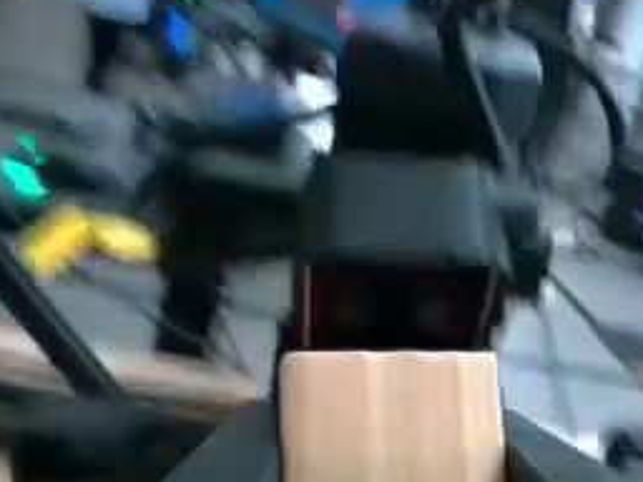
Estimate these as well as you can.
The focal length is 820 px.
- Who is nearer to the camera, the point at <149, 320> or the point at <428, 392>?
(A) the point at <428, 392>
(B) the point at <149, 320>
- (A)
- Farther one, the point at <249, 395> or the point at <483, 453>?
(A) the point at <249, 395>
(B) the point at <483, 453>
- (A)
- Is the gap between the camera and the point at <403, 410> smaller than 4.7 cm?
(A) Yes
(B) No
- (B)
